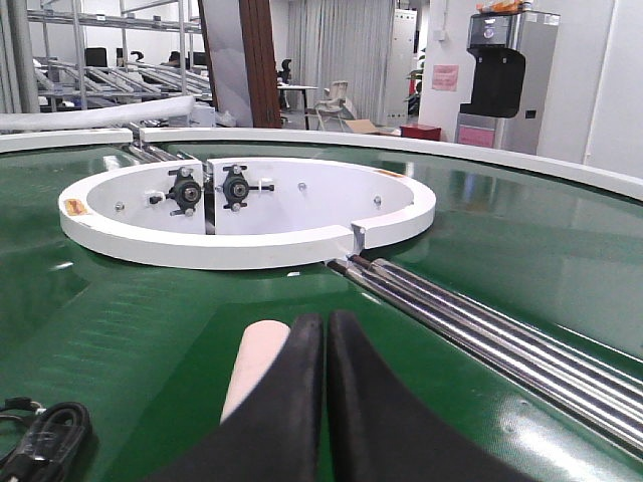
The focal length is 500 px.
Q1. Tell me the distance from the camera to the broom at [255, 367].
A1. approximately 13.4 in

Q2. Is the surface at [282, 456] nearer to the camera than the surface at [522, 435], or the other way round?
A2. the surface at [282, 456]

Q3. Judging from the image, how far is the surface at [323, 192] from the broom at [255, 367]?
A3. approximately 32.3 in

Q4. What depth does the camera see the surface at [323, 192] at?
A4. approximately 45.0 in

